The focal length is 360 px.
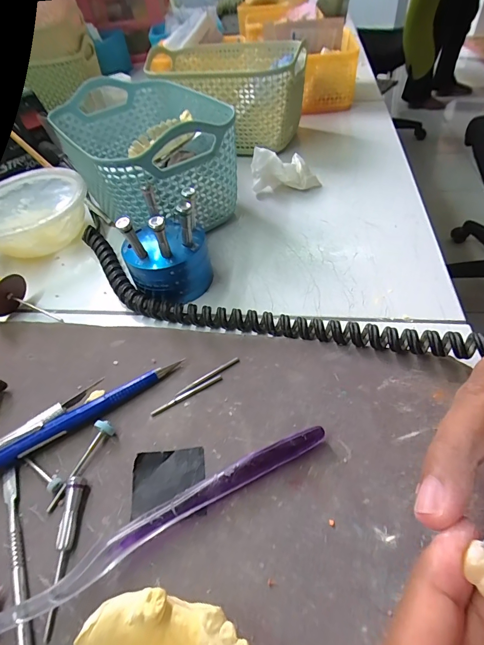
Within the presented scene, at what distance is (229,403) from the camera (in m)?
0.200

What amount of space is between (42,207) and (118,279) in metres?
0.101

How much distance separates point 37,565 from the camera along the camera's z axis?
157mm

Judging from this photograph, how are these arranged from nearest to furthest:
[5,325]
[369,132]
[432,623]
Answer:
[432,623], [5,325], [369,132]

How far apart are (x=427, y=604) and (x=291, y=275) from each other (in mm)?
209

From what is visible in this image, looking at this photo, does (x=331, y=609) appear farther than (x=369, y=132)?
No

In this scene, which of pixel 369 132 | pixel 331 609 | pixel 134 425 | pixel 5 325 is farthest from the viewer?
pixel 369 132

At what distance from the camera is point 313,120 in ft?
1.487

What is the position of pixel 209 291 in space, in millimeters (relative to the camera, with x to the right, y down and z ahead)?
(-25, -23, 268)

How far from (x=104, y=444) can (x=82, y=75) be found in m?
0.536

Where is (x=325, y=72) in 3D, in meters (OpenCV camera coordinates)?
(0.102, -0.304, 0.436)

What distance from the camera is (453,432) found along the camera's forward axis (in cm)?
11.9

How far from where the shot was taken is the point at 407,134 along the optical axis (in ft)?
6.514

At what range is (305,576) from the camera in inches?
5.69

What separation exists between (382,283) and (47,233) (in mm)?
280

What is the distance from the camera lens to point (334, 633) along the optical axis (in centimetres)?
13.2

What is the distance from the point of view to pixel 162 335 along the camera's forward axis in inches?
9.20

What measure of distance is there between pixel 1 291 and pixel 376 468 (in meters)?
0.270

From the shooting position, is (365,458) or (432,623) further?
(365,458)

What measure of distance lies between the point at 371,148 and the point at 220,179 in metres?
0.216

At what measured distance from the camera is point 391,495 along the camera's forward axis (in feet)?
0.528

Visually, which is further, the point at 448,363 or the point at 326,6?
the point at 326,6

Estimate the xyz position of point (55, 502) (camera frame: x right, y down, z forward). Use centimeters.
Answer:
(-8.9, 8.6, 17.1)
